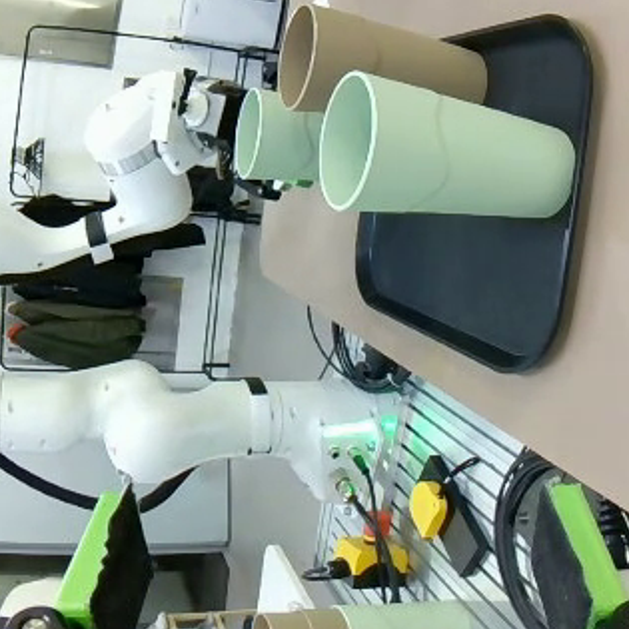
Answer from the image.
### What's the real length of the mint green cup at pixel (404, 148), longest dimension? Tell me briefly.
Around 6.8 in long.

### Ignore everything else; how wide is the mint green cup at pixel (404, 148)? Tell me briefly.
About 2.8 in.

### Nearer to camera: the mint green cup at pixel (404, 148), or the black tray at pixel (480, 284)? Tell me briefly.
That would be the mint green cup.

